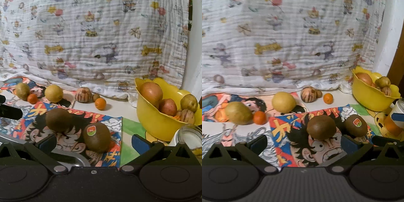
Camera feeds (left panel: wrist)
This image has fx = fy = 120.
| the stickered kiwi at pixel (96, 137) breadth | 54 millimeters |
